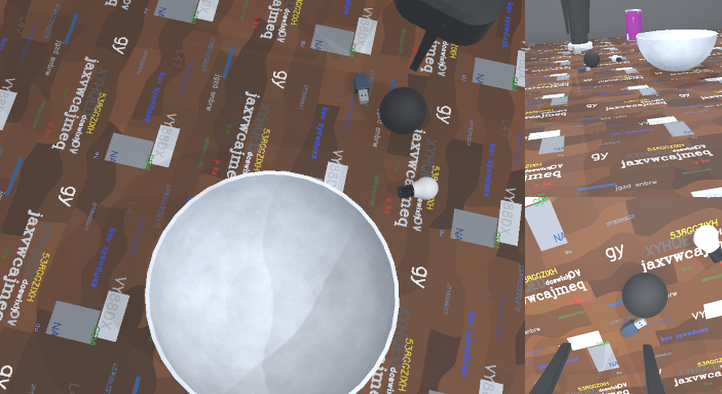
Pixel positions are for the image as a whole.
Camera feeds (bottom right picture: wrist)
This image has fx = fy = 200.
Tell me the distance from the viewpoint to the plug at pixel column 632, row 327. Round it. 8 in.
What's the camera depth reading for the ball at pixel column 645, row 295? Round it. 6 in.
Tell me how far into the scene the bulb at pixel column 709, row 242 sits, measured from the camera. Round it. 6 in.
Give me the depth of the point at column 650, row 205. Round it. 7 in.
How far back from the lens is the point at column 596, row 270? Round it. 8 in.
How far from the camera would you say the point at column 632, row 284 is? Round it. 7 in.
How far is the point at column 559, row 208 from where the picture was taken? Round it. 7 in.
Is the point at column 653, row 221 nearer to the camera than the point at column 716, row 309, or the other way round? The point at column 653, row 221.
